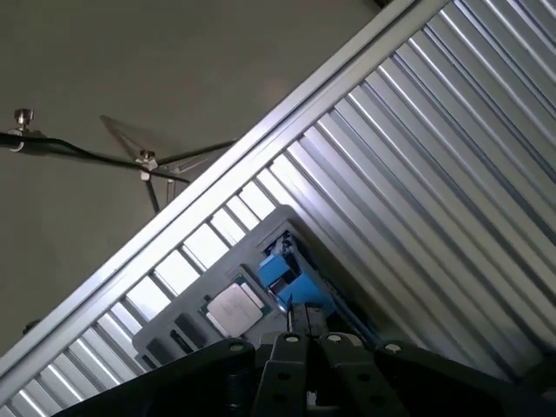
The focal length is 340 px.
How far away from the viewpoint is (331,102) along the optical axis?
0.332 meters

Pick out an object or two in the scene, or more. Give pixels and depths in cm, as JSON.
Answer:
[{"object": "small square silver chip", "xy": [233, 307], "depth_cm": 31.7}, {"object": "blue rail", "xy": [304, 292], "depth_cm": 17.7}]

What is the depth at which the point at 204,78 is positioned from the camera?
1.013m

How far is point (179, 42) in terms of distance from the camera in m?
1.015

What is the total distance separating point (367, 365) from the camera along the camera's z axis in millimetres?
86

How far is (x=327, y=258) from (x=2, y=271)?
3.828 ft

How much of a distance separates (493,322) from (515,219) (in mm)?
105

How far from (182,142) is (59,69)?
1.457 feet

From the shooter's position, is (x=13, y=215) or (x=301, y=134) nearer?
(x=301, y=134)

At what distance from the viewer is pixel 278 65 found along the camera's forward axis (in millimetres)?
1007

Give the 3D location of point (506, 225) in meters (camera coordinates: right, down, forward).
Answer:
(0.224, 0.015, 0.333)

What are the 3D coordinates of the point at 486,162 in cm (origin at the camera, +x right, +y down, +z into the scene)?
(20.4, -4.7, 33.2)

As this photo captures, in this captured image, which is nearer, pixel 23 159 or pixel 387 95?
pixel 387 95

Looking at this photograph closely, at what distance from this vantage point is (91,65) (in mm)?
1027

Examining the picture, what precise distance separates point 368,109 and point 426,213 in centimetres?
11.7

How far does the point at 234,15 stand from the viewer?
1.009 metres

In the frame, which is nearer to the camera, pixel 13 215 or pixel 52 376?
pixel 52 376

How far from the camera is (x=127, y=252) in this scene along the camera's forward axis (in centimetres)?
33.8
